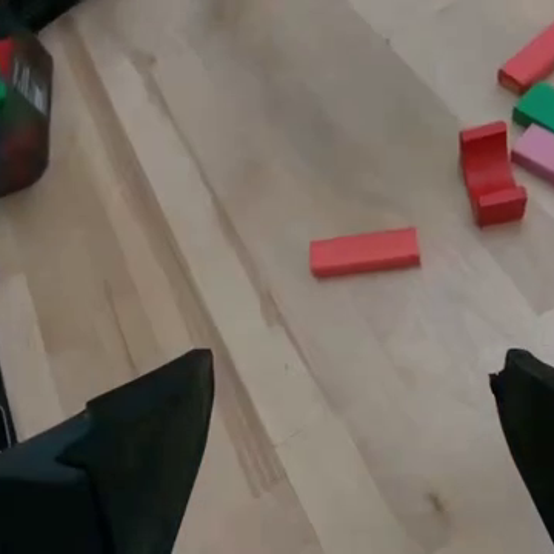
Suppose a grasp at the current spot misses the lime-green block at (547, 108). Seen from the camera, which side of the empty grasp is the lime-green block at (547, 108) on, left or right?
Right.
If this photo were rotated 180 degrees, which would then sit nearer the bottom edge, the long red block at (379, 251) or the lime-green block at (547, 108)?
The lime-green block.
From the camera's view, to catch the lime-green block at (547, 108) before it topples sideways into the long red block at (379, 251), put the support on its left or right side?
Left.
